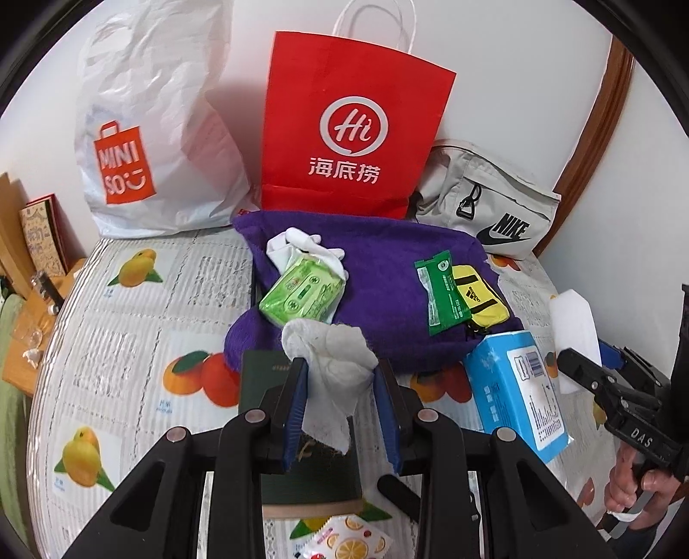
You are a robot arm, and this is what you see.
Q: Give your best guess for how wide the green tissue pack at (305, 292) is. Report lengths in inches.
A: approximately 3 in
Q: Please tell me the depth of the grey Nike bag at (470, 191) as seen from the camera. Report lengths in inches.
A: approximately 15 in
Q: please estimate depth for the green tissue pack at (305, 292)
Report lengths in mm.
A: approximately 242 mm
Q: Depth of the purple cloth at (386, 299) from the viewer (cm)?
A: approximately 32 cm
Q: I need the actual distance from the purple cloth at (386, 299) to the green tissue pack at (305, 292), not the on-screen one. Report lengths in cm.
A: approximately 12 cm
